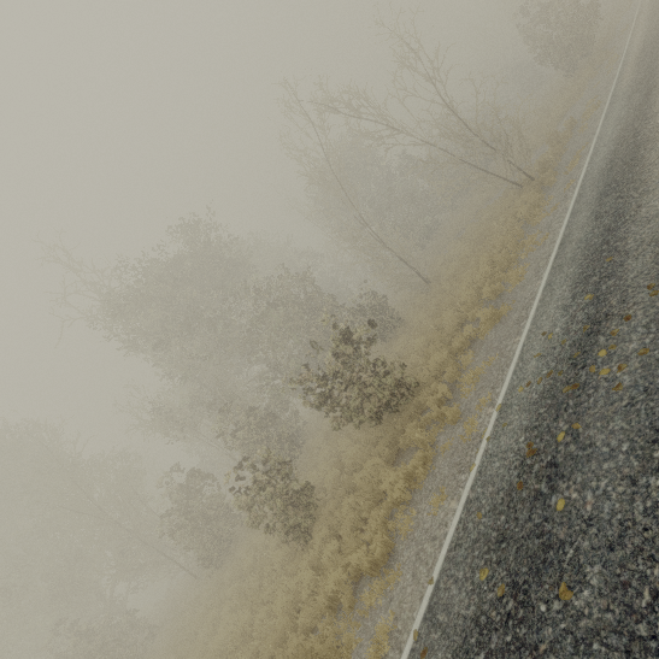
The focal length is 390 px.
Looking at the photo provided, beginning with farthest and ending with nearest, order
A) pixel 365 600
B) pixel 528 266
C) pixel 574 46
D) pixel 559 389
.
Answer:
1. pixel 574 46
2. pixel 528 266
3. pixel 365 600
4. pixel 559 389

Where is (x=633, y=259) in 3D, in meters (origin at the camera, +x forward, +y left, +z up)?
(6.46, -5.14, 1.20)

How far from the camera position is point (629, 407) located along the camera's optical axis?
4641 millimetres

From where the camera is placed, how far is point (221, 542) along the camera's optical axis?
1891 centimetres

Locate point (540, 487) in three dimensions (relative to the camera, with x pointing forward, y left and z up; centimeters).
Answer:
(510, -272, -202)

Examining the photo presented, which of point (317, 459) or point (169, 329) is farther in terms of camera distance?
point (169, 329)

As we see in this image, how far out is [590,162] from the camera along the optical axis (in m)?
11.8

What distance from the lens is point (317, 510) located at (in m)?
11.8

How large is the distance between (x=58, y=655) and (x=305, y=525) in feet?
50.2

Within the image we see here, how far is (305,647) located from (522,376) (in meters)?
6.25

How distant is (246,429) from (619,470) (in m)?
14.9

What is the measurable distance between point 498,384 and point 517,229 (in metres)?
8.12

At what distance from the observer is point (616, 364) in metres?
5.27

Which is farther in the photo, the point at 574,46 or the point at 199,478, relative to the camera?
the point at 574,46

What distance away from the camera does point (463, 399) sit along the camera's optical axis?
9205mm

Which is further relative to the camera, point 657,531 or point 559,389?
point 559,389

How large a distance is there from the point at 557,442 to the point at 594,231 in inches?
218

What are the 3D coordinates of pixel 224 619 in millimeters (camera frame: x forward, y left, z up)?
(12621, 3285, -9050)

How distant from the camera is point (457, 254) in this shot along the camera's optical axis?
21.1 metres

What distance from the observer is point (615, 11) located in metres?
30.0

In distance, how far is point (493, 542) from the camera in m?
5.23

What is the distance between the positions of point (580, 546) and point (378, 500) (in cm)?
608

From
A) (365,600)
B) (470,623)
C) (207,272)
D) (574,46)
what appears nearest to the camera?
(470,623)
